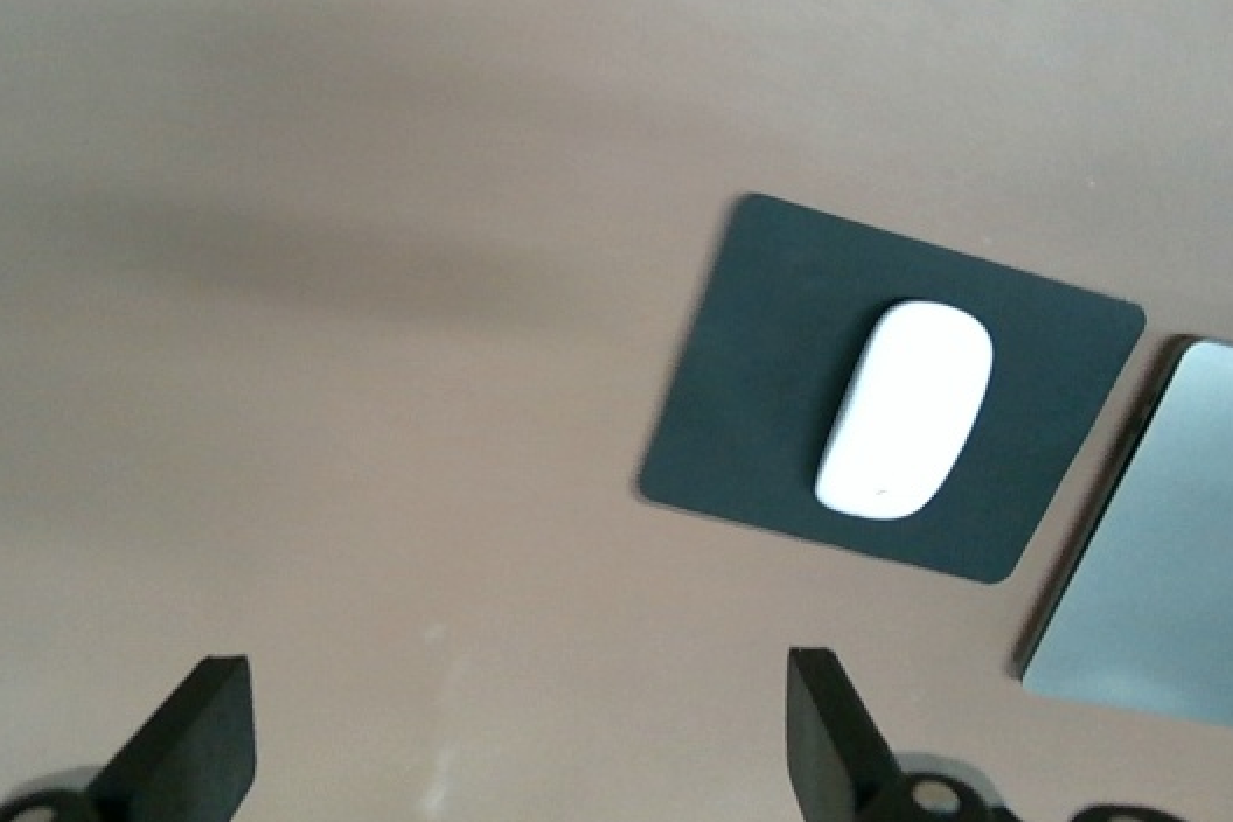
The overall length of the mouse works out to 10.9 cm.
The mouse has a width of 6.2 cm.
